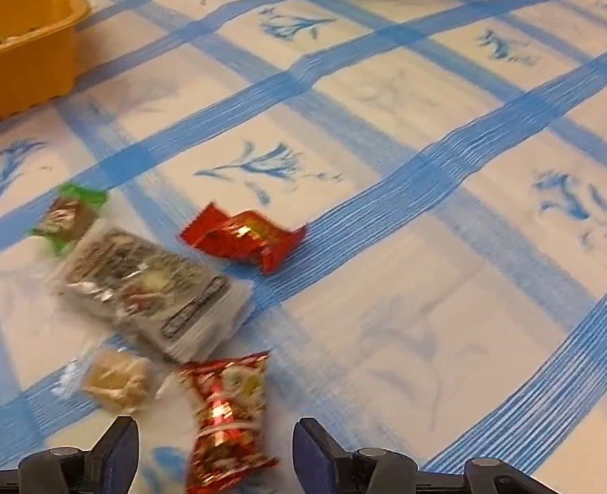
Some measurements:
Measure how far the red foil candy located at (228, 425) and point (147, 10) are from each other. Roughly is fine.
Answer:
16 inches
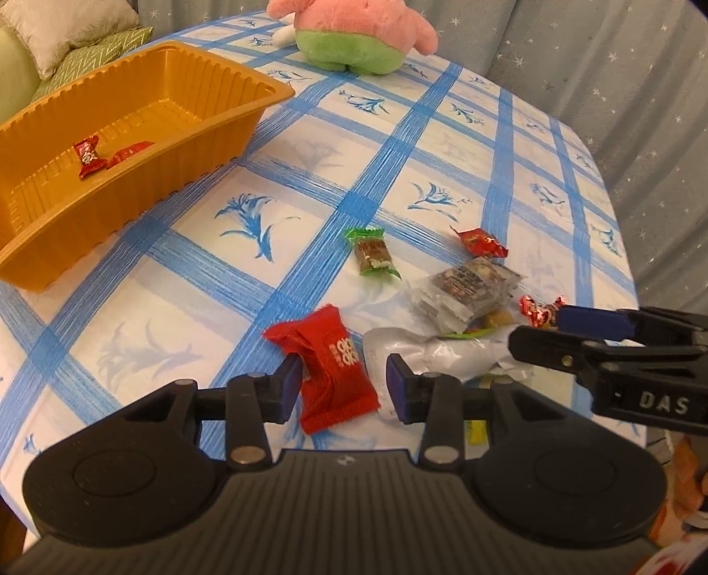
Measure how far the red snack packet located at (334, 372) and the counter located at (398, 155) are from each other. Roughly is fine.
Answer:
9 inches
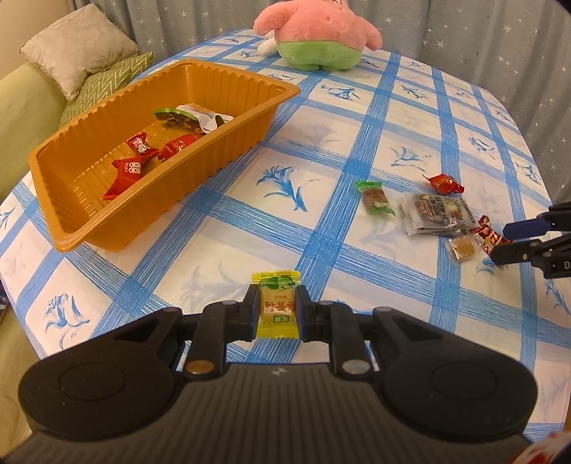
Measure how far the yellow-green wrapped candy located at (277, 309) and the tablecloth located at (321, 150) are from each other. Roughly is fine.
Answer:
8 inches
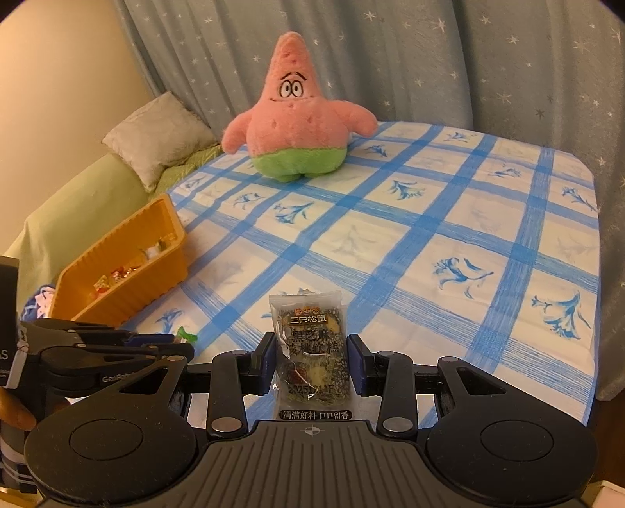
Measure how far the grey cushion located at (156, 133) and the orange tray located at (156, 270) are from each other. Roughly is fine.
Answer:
44 inches
